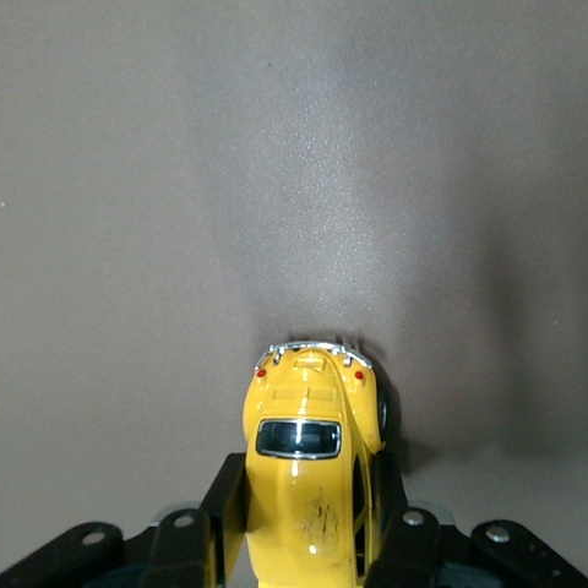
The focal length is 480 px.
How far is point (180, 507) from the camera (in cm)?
17.9
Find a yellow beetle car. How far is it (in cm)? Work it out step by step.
Pixel: (314, 419)
Endpoints: (245, 464), (371, 464)
Size in pixels = 371 - 245 = 126 px
Actual size ≈ 3.8 cm
Depth = focal length · actual size / size in pixels = 480 · 3.8 / 126 = 14.5 cm
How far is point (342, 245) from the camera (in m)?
0.146
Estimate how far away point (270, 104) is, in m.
0.140
